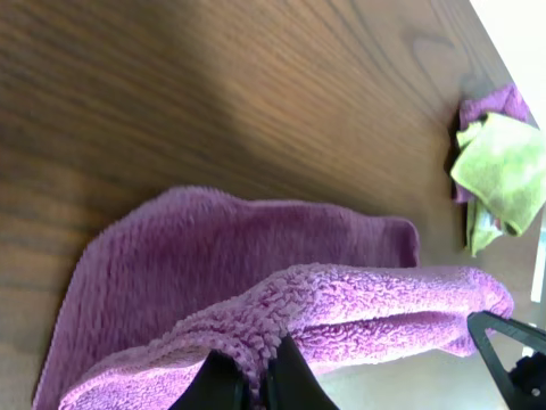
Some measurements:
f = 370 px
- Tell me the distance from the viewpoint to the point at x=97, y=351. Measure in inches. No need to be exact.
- About 6in.
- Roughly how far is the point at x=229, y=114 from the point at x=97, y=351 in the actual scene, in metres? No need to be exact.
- About 0.12m.
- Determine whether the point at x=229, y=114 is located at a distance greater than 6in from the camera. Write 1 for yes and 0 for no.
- 1
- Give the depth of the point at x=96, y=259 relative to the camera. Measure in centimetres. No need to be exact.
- About 15cm.
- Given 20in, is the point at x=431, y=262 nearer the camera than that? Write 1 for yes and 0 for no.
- 1
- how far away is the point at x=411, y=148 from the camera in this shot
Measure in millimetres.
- About 340mm.
